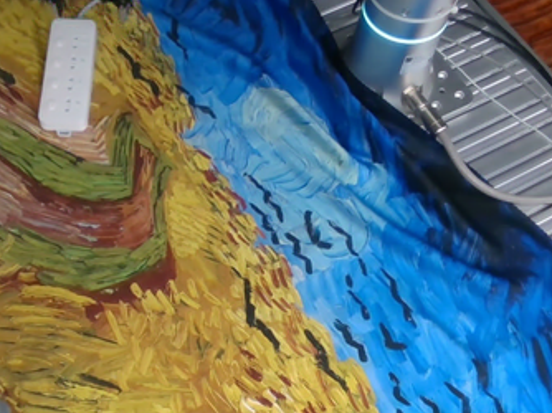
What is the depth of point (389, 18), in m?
1.057
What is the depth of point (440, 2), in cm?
101.8
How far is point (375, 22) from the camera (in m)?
1.082
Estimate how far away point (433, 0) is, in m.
1.011
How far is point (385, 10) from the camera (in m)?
1.051
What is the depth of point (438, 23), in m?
1.062
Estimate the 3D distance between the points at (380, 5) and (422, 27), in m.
0.065
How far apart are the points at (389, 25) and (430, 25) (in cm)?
5.6
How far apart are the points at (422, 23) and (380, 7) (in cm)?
6.1
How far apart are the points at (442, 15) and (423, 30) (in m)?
0.031
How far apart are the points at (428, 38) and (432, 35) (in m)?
0.006
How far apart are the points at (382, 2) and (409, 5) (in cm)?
4.0
